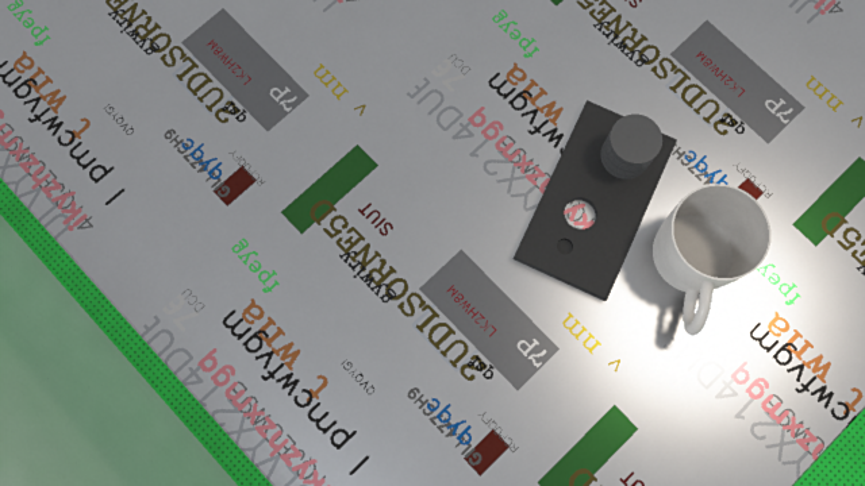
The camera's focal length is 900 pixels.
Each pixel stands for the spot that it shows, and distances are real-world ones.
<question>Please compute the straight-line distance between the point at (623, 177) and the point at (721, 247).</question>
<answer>About 0.102 m.</answer>
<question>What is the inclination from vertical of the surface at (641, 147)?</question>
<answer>About 90 deg.</answer>
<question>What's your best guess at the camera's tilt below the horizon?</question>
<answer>About 77 deg.</answer>
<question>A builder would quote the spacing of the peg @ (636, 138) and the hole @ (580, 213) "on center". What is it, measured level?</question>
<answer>About 0.066 m.</answer>
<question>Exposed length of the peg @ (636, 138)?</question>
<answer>About 0.043 m.</answer>
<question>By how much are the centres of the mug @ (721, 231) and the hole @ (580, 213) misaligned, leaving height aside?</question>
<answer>About 0.102 m.</answer>
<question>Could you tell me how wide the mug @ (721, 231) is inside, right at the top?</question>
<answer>About 0.074 m.</answer>
